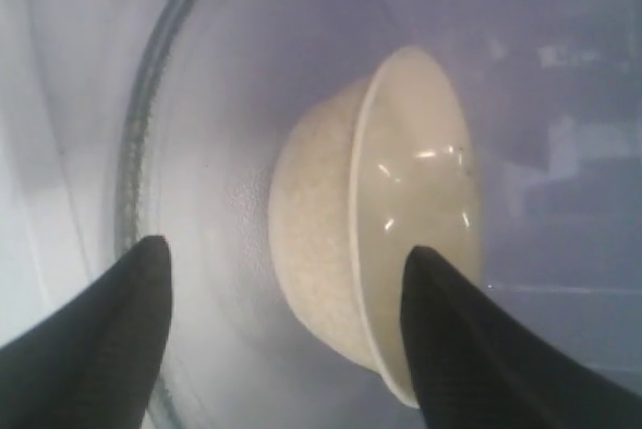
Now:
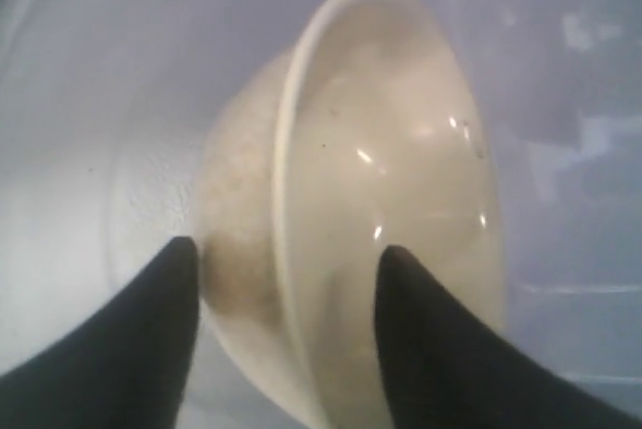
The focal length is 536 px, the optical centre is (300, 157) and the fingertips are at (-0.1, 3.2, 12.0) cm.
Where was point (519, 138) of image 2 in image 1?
[499, 157]
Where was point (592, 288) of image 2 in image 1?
[547, 288]
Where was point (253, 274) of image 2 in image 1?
[325, 244]
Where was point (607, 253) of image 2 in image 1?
[561, 260]
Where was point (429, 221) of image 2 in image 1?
[433, 222]
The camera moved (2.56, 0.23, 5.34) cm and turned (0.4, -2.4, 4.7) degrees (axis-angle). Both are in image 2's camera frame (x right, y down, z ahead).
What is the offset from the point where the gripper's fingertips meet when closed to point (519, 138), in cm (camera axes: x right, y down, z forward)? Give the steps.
In image 1: (499, 157)
Lens distortion: small
With the camera's turn undone = (499, 157) rotated by (-0.4, 2.4, -4.7) degrees = (524, 143)
Shift in x = 524 − 519 = 5 px, too small to triangulate
Depth ≈ 30.9 cm
Right of the camera = (x − centre x) × depth / focal length = (519 − 300) × 30.9 / 536 = 12.6 cm
Down from the camera = (y − centre y) × depth / focal length = (138 − 157) × 30.9 / 536 = -1.1 cm
From the fingertips = (right, down, depth) − fingertips = (12.6, -1.1, 30.9) − (-0.1, 3.2, 12.0) = (12.7, -4.3, 18.9) cm
Between the fingers? no
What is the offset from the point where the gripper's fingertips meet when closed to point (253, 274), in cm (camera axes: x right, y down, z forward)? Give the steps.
In image 1: (325, 244)
Lens distortion: small
With the camera's turn undone = (325, 244) rotated by (-0.4, 2.4, -4.7) degrees = (355, 245)
Shift in x = 355 − 253 = 102 px
Pixels from centre = 355 − 300 = 55 px
Depth = (focal length × move right − pixels from centre × move ahead) / shift = (536 × 2.56 − 55 × 5.34) / 102 = (1372.16 − 293.7) / 102 = 1078.46 / 102 = 10.6 cm
Right of the camera = (x − centre x) × depth / focal length = (253 − 300) × 10.6 / 536 = -0.9 cm
Down from the camera = (y − centre y) × depth / focal length = (274 − 157) × 10.6 / 536 = 2.3 cm
From the fingertips = (right, down, depth) − fingertips = (-0.9, 2.3, 10.6) − (-0.1, 3.2, 12.0) = (-0.8, -0.9, -1.4) cm
Between the fingers? maybe
